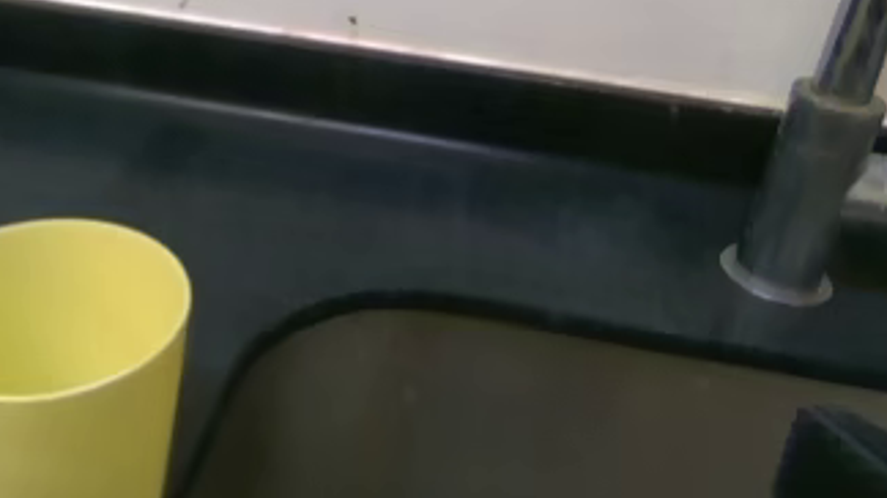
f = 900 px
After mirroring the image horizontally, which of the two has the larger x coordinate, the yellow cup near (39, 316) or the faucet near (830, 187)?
The yellow cup.
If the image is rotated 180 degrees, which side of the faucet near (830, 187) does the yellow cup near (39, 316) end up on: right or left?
Right.
